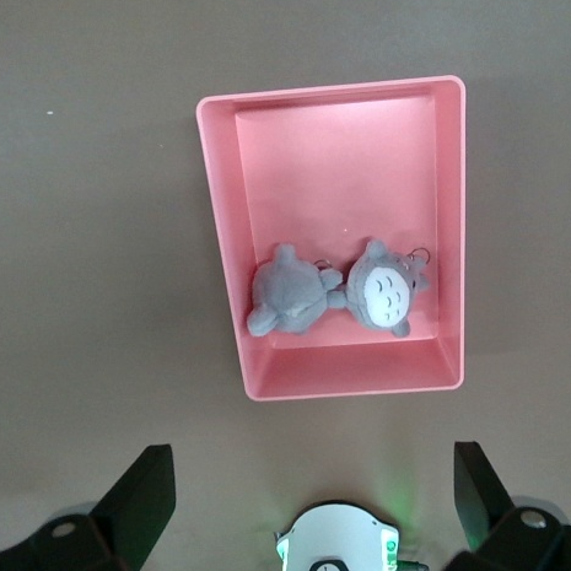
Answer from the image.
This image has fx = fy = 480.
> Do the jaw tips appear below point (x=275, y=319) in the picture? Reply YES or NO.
YES
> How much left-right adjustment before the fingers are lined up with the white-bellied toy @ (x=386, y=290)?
5.8 centimetres to the right
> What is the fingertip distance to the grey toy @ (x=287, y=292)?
about 36.4 centimetres
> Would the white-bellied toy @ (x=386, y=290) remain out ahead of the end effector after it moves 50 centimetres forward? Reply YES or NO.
NO
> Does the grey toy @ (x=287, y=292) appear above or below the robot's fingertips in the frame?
above
